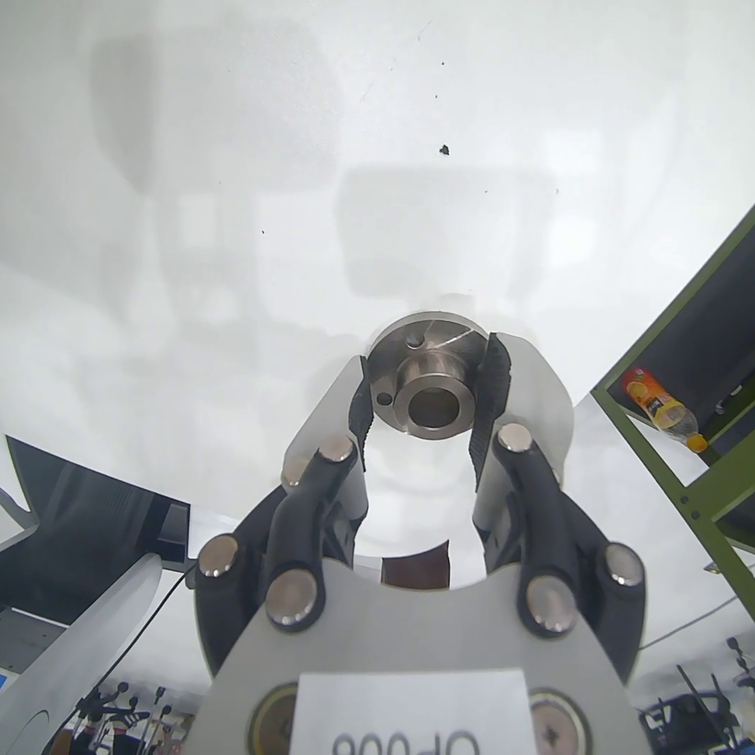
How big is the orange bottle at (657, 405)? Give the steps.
Physical size ≈ 20.8 cm
Edges: (625, 374), (703, 448)
Apparent size = sqrt((703 - 625)^2 + (448 - 374)^2) = 108 px
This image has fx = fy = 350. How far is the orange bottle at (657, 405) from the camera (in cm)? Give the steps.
Distance from the camera = focal length * physical size / apparent size = 350 * 20.8 / 108 = 67.4 cm
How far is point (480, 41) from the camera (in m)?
0.09
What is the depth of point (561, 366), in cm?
14.0
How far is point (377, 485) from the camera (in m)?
0.18
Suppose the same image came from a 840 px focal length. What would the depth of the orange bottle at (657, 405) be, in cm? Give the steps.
Distance from the camera = focal length * physical size / apparent size = 840 * 20.8 / 108 = 161.8 cm
